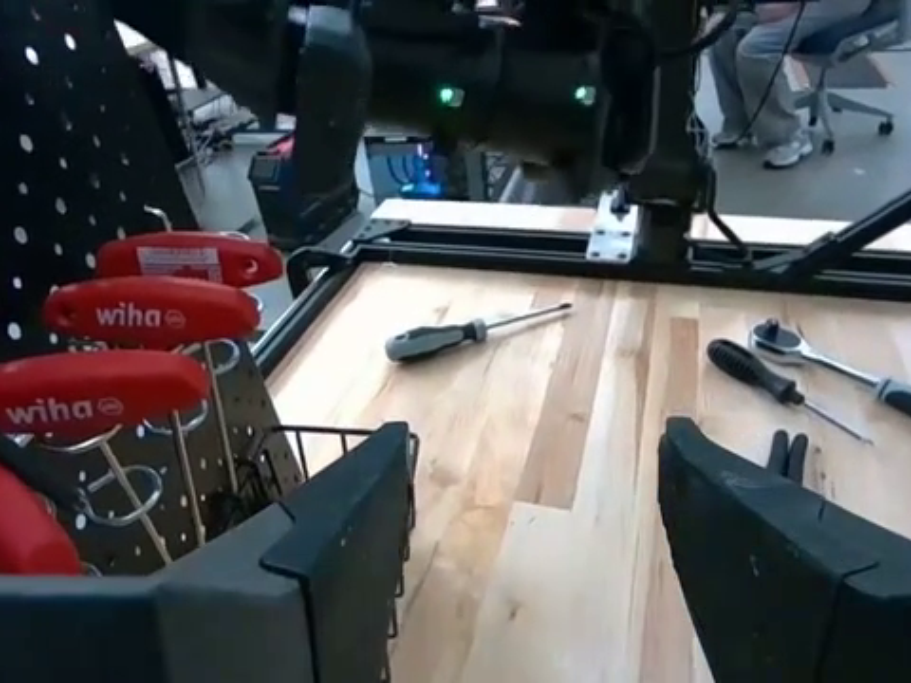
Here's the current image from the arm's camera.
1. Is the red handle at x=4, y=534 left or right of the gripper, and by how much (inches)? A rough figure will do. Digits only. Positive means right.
-5
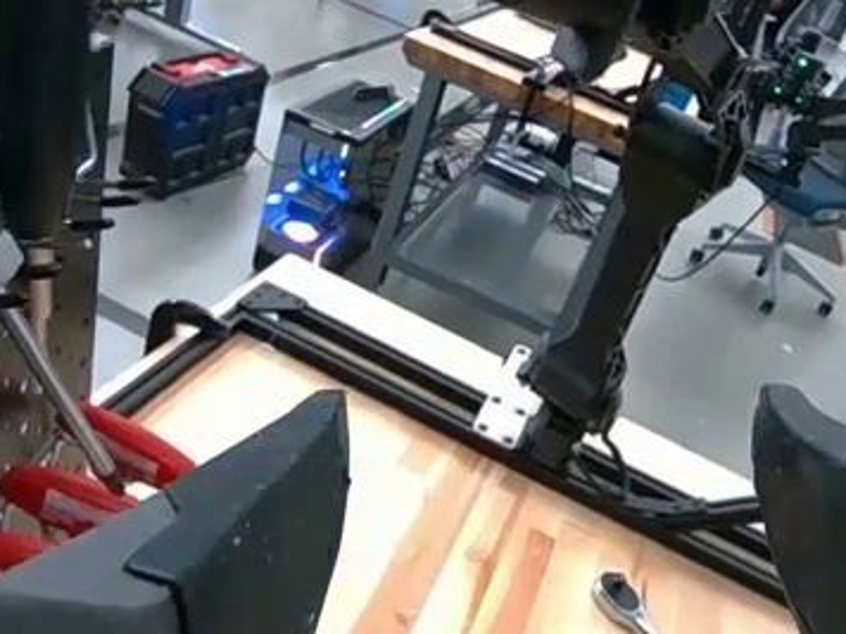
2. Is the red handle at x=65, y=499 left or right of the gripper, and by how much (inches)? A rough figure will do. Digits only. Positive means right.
-7
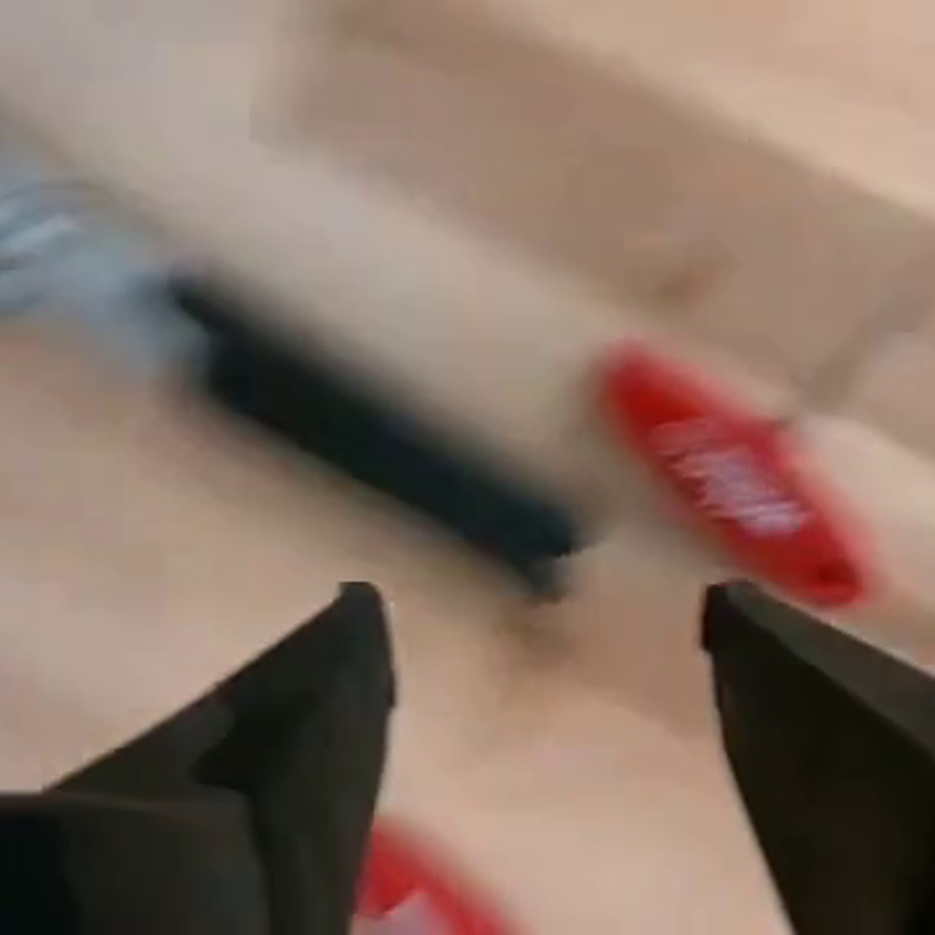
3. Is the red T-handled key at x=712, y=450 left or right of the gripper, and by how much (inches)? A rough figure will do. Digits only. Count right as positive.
2
